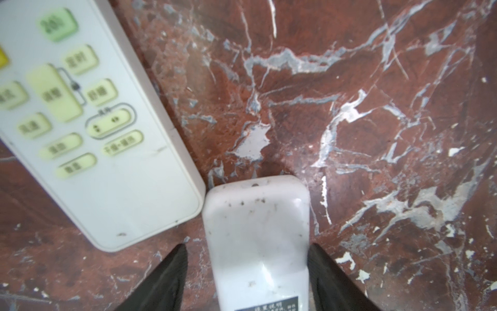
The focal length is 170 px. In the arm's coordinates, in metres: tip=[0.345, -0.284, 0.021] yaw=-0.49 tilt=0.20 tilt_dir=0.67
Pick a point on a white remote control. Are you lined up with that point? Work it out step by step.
White remote control: pixel (258, 242)
Where the gripper would land: (246, 255)
Error right in the picture ≈ 0.005 m
Error up in the picture ≈ 0.013 m
Picture right, in the arm's axes = (cos(yaw), sin(yaw)) = (cos(-0.49), sin(-0.49)) = (0.882, -0.471)
Picture up, in the arm's axes = (-sin(yaw), cos(yaw)) = (0.471, 0.882)
Move = error right * picture right + error up * picture up = 0.005 * (0.882, -0.471) + 0.013 * (0.471, 0.882) = (0.011, 0.009) m
New position = tip + move = (0.345, -0.284) + (0.011, 0.009) = (0.356, -0.275) m
Distance to move = sqrt(0.011^2 + 0.009^2) = 0.014 m
Lined up (within 0.02 m)? 0.014 < 0.02, so yes
